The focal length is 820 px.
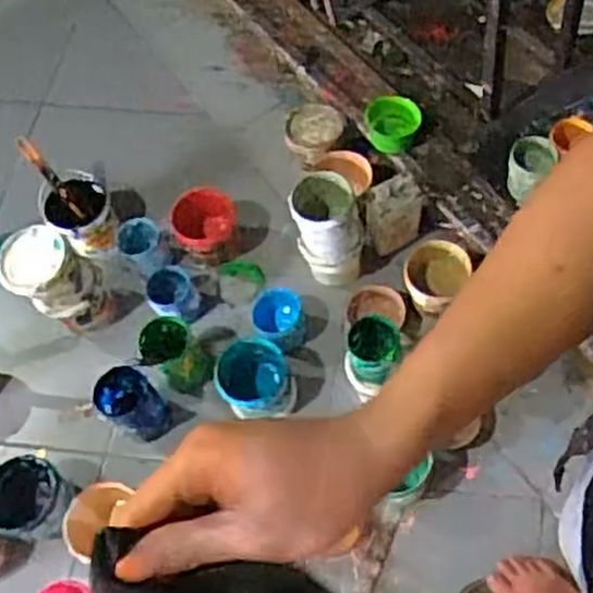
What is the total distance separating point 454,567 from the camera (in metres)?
1.389

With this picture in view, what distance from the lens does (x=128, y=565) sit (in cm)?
38.3

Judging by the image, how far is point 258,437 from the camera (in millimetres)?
398

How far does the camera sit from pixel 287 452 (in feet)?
1.301

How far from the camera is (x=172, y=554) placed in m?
0.385

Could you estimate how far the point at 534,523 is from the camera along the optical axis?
1.384m

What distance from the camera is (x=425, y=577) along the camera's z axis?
1388 mm

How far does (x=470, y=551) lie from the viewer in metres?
1.391

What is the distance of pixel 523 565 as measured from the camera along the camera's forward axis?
51.79 inches
